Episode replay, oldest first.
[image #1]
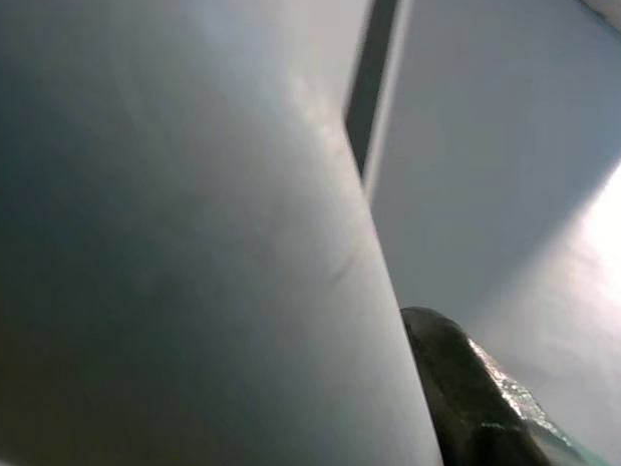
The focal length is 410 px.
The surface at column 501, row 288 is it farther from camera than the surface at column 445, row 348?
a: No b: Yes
b

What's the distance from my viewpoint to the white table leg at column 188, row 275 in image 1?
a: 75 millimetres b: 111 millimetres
a

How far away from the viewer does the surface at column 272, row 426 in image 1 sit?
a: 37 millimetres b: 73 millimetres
b

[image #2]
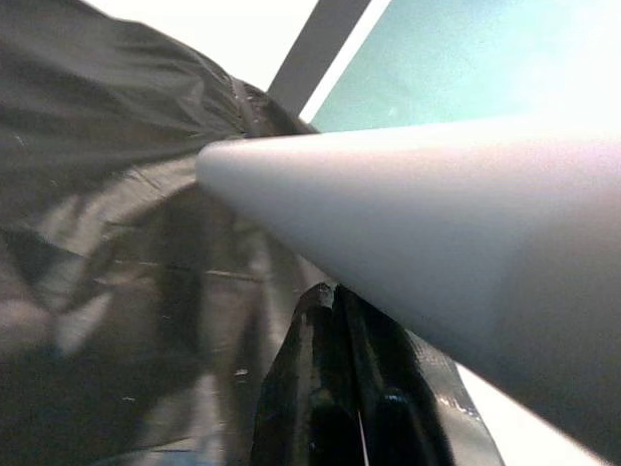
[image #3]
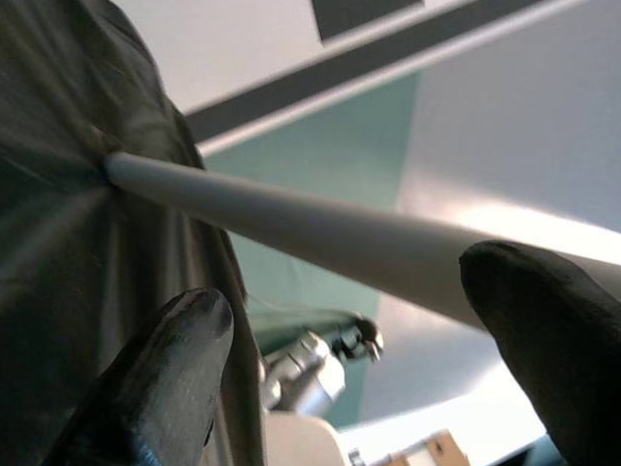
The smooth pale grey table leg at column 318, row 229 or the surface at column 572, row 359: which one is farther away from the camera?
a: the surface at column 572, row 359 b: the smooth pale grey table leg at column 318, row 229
b

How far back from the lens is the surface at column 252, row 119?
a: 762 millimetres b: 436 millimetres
a

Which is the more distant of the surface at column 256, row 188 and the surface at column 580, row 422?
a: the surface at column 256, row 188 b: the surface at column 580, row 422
a

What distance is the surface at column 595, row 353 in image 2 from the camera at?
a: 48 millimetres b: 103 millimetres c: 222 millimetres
a

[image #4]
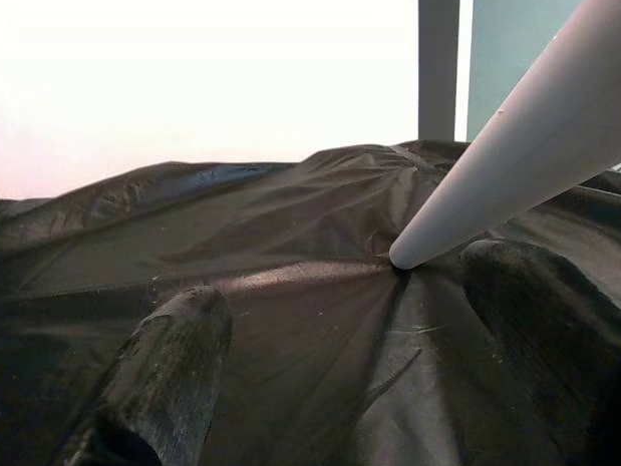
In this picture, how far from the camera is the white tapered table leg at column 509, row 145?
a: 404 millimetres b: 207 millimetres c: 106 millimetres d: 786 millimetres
c

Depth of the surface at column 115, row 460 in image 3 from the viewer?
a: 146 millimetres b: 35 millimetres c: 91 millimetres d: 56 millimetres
d

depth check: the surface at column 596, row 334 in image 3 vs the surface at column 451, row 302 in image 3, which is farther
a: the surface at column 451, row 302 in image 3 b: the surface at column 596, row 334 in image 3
a

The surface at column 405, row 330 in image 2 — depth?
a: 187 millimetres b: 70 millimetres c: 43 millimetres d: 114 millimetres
b

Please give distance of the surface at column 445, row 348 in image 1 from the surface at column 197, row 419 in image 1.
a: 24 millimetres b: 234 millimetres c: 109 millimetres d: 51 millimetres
d

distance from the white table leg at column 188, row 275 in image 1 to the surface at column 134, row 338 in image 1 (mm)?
20 millimetres

